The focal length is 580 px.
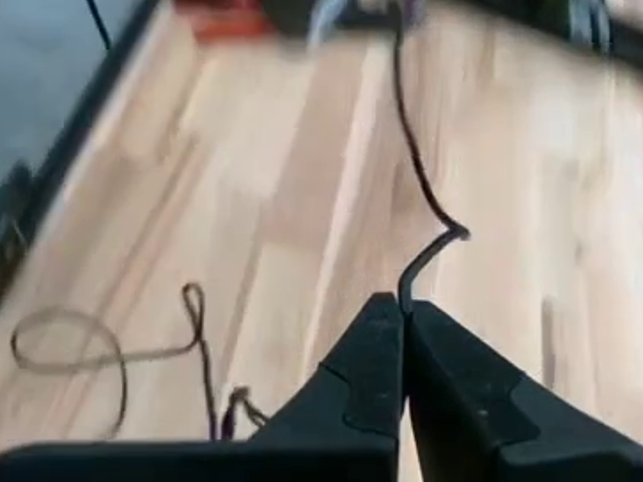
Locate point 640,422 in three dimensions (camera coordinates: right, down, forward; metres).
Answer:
(0.238, 0.136, 0.419)

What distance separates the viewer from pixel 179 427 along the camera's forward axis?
34.2 centimetres

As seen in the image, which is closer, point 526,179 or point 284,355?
point 284,355

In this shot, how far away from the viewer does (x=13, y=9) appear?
1.385 meters

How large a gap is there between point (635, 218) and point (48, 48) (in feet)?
4.346

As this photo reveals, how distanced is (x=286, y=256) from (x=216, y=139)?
109 mm

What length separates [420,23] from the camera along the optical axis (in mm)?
570

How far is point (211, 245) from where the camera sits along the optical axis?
400 mm

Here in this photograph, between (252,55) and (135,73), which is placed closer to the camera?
(135,73)

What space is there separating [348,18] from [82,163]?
276 mm

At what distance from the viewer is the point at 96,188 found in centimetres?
39.9

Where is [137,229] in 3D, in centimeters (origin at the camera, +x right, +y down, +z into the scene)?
(-12.3, -0.8, 39.2)

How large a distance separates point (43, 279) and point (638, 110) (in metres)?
0.589

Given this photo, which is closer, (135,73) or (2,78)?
(135,73)

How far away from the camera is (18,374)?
0.333 meters

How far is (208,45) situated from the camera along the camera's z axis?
0.485 meters

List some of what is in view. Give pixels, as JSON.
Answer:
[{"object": "thin cord", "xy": [404, 295]}, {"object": "kink", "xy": [449, 234]}]

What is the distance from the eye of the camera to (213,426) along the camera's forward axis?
1.135 feet
